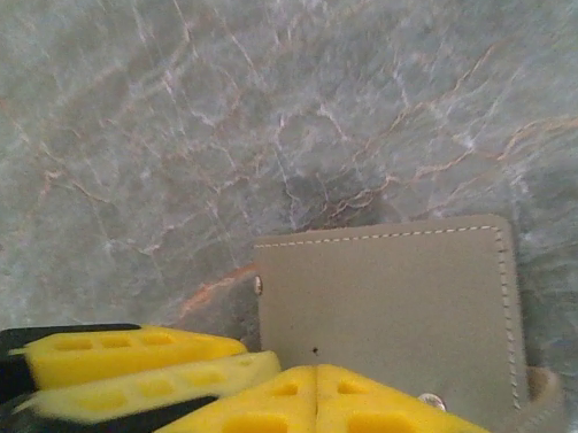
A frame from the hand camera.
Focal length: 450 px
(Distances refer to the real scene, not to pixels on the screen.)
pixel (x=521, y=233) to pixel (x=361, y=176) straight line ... 2.0 inches.
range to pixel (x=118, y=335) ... 5.5 inches.
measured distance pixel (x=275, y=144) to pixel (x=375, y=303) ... 2.7 inches.
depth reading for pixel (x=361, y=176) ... 5.7 inches.
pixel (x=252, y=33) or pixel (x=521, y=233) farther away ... Pixel (x=252, y=33).
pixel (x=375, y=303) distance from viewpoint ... 5.1 inches.
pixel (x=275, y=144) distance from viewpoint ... 6.3 inches.
